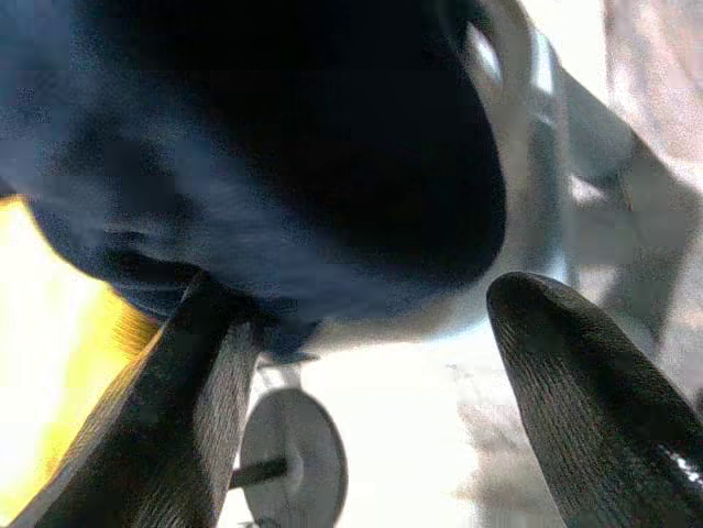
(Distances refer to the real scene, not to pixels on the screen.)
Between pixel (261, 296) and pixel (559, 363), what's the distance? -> 52 mm
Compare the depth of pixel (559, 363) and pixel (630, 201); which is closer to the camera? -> pixel (559, 363)
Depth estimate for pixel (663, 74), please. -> 539 mm
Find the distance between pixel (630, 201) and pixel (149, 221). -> 615 mm
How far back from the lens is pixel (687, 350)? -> 498 mm
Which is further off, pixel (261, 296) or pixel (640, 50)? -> pixel (640, 50)
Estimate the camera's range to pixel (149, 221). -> 68 mm
